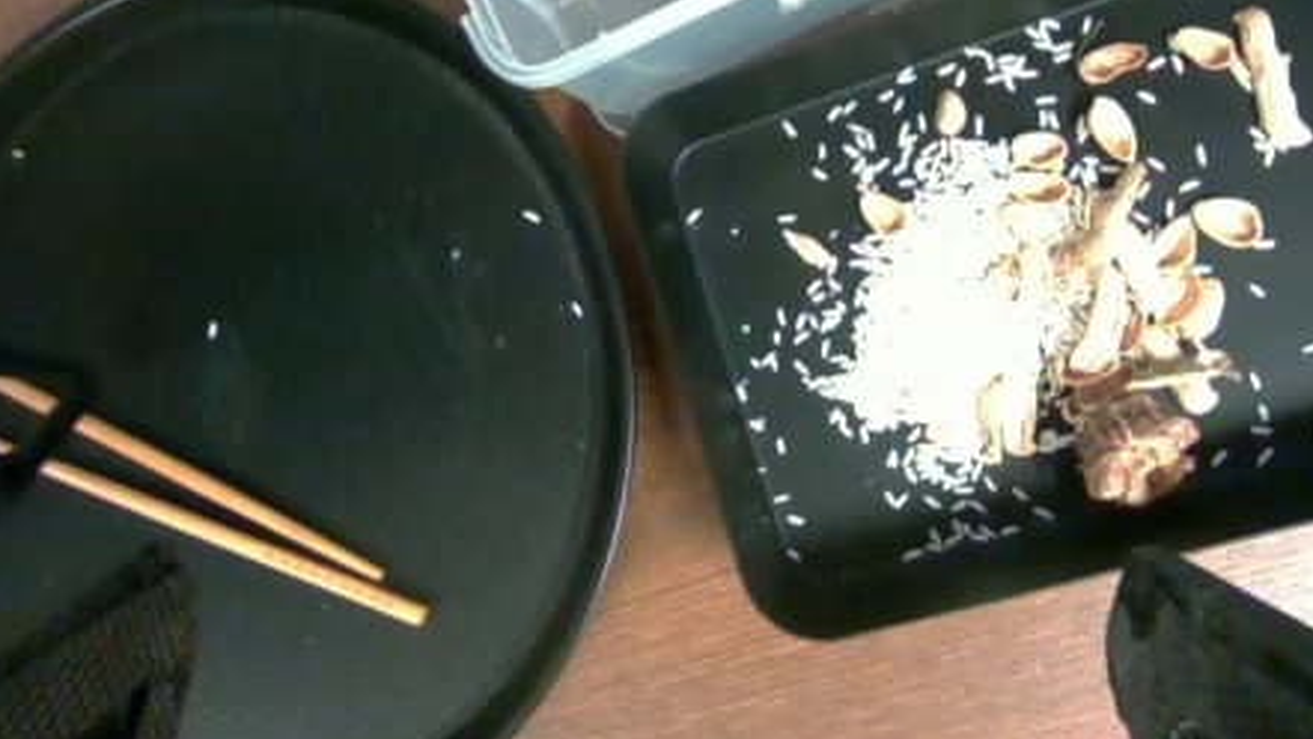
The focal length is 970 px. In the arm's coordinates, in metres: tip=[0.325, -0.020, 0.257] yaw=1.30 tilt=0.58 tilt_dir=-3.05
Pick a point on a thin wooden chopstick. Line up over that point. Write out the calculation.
Thin wooden chopstick: at (10, 388)
Going straight down, the gripper lands at: (818, 417)
Offset right in the image ~ -0.359 m
Offset up in the image ~ 0.004 m
Image right, in the arm's axes = (cos(yaw), sin(yaw)) = (cos(1.30), sin(1.30)) = (0.267, 0.964)
Image up, in the arm's axes = (-sin(yaw), cos(yaw)) = (-0.964, 0.267)
Move = offset right * image right + offset up * image up = -0.359 * (0.267, 0.964) + 0.004 * (-0.964, 0.267) = (-0.100, -0.345) m
Target = tip + move = (0.325, -0.020) + (-0.100, -0.345) = (0.225, -0.365) m
Distance to move = sqrt((-0.100)**2 + (-0.345)**2) = 0.359 m
Lined up already (within 0.02 m)? 0.359 >= 0.02, so no
